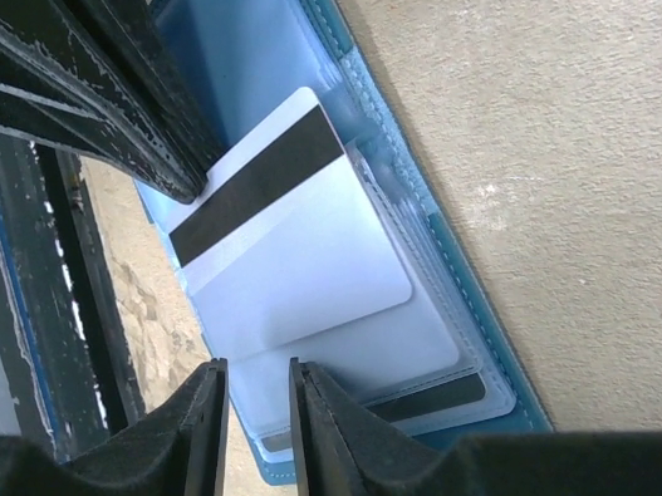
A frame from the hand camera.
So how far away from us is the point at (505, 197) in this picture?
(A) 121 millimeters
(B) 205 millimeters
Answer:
A
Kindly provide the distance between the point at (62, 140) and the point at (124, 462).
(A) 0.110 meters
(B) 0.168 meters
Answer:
A
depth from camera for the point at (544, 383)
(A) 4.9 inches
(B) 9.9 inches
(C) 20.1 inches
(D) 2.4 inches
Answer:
A
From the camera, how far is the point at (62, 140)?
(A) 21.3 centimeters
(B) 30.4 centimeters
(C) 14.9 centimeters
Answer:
C
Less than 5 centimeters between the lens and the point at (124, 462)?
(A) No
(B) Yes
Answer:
A
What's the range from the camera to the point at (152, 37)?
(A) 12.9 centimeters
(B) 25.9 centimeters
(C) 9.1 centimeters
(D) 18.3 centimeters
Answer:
A
